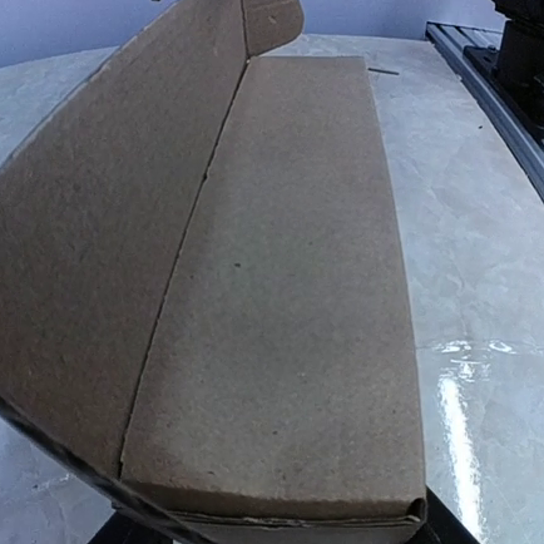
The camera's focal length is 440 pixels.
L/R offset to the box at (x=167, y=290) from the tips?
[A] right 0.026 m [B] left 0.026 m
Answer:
B
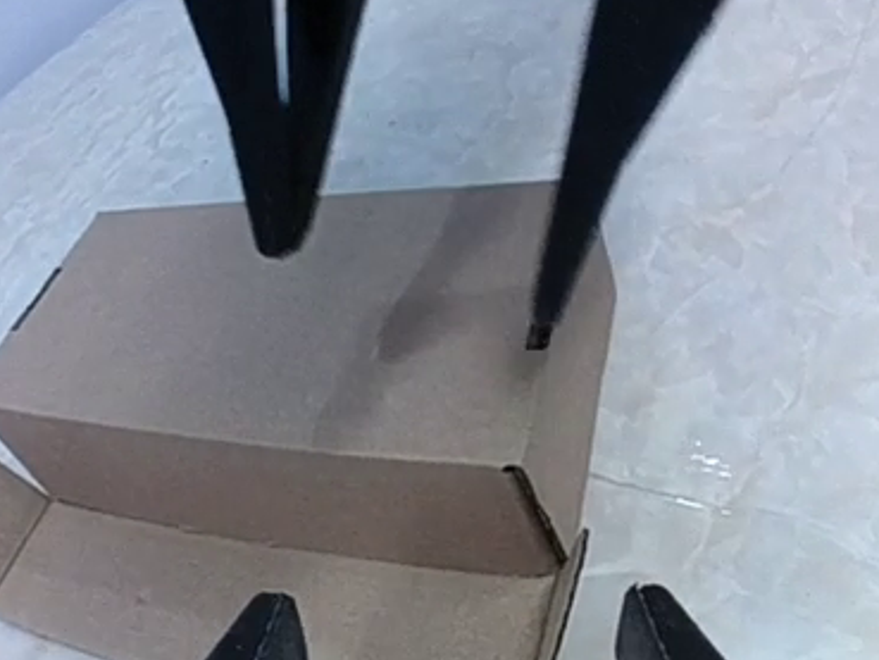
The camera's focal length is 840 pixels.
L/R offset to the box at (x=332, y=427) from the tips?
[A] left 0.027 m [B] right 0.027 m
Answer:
A
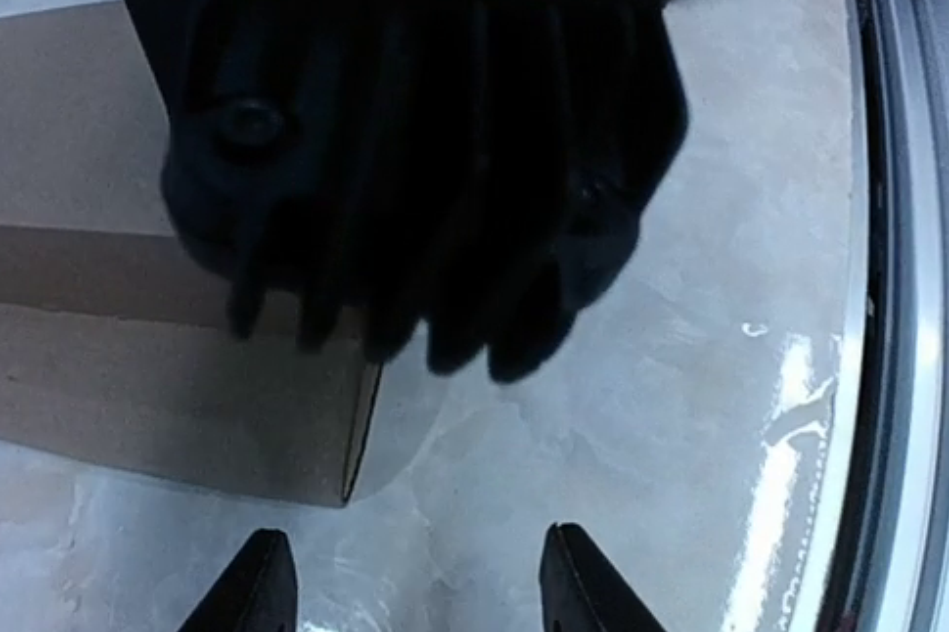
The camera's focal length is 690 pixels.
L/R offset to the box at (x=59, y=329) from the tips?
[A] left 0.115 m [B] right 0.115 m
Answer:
A
